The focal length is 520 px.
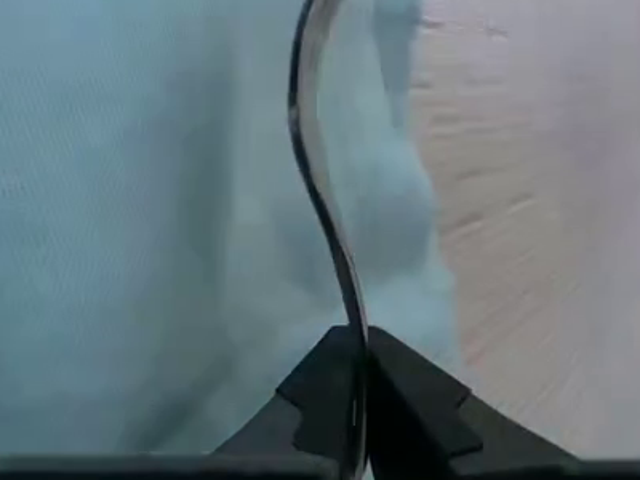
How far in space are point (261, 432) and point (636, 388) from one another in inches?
13.29

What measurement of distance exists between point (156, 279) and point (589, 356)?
0.805ft

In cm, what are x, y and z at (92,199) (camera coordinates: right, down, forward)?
(-4.0, -0.7, 9.0)

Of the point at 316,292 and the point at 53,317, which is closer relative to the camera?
the point at 53,317

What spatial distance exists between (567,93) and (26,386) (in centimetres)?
26.4

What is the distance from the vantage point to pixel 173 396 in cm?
9.8

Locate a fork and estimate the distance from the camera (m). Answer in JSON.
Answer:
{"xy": [328, 220], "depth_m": 0.130}

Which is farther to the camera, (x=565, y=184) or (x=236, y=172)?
(x=565, y=184)

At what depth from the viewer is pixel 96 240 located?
0.090 metres

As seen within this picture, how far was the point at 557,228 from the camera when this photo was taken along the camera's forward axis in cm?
24.2

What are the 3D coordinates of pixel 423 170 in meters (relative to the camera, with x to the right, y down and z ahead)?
(0.032, -0.021, 0.162)

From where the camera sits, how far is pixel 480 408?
69 mm

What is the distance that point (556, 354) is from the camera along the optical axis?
0.234m

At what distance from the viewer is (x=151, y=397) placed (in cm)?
9.4

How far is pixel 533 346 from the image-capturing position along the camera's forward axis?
0.218 metres

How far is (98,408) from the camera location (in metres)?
0.088

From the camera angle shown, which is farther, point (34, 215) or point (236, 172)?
point (236, 172)

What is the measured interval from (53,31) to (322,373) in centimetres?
7.2
